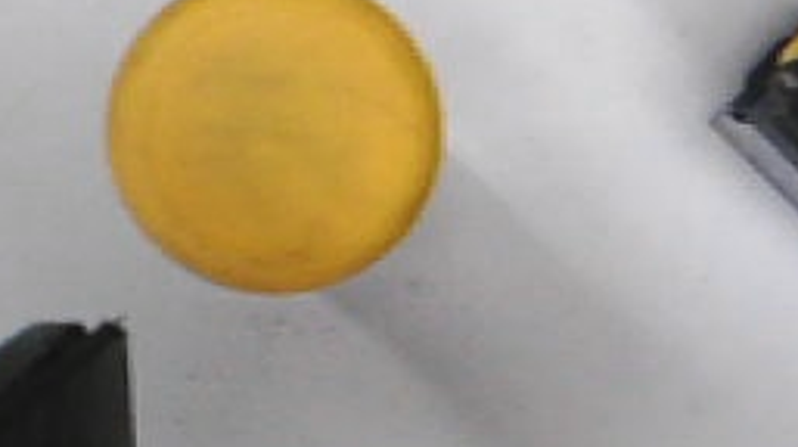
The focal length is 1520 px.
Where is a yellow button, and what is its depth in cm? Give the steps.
Pixel: (274, 135)
Edge pixels: (110, 130), (439, 130)
Size in pixels = 439 - 110 = 329 px
Actual size: about 3.7 cm
Depth = focal length * actual size / size in pixels = 1520 * 3.7 / 329 = 17.1 cm
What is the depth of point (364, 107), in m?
0.177
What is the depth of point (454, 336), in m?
0.252
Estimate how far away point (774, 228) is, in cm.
26.5
